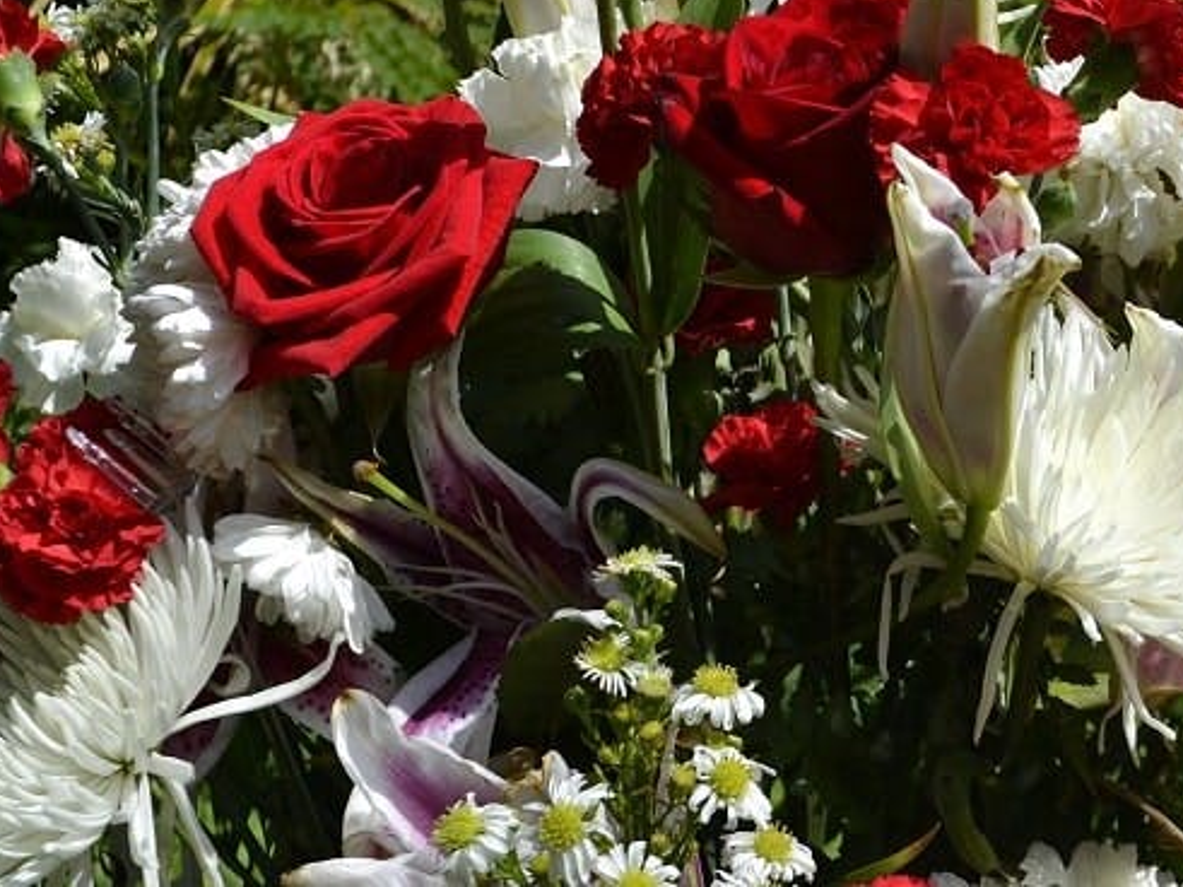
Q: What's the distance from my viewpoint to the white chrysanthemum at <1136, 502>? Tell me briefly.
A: Roughly 89.4 cm.
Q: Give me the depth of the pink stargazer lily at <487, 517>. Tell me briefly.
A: Around 96.0 cm.
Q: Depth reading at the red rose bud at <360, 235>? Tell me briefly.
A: Looks like 93.4 cm.
